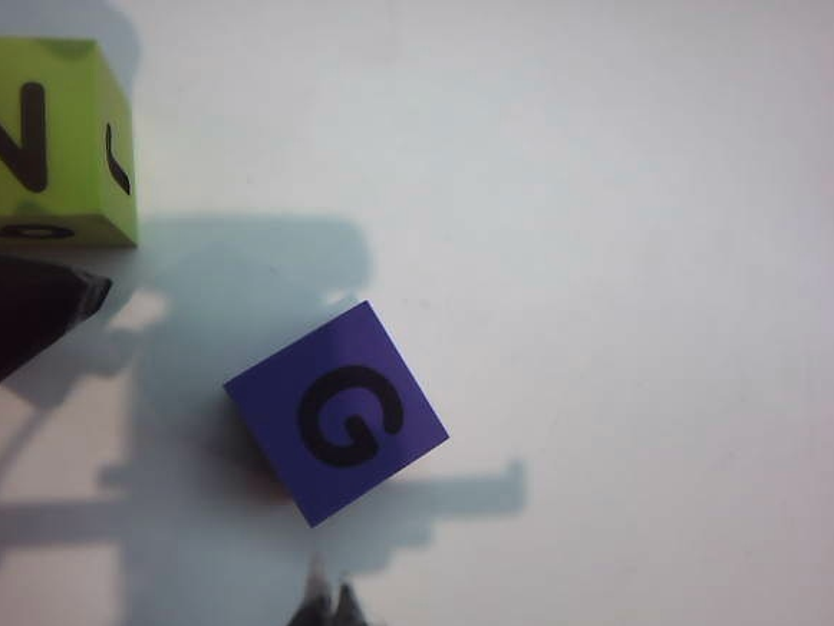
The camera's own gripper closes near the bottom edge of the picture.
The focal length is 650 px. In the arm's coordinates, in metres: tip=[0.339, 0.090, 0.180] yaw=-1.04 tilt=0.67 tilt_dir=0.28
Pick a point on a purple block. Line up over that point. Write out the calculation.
Purple block: at (335, 408)
Going straight down, the gripper lands at: (300, 497)
Error right in the image ≈ 0.010 m
Error up in the image ≈ 0.027 m
Image right, in the arm's axes = (cos(yaw), sin(yaw)) = (cos(-1.04), sin(-1.04)) = (0.506, -0.862)
Image up, in the arm's axes = (-sin(yaw), cos(yaw)) = (0.862, 0.506)
Move = error right * image right + error up * image up = 0.010 * (0.506, -0.862) + 0.027 * (0.862, 0.506) = (0.028, 0.005) m
Goal = tip + move = (0.339, 0.090) + (0.028, 0.005) = (0.367, 0.095) m
Length of the move = sqrt(0.028^2 + 0.005^2) = 0.028 m
Lined up already (within 0.02 m)? 0.028 >= 0.02, so no
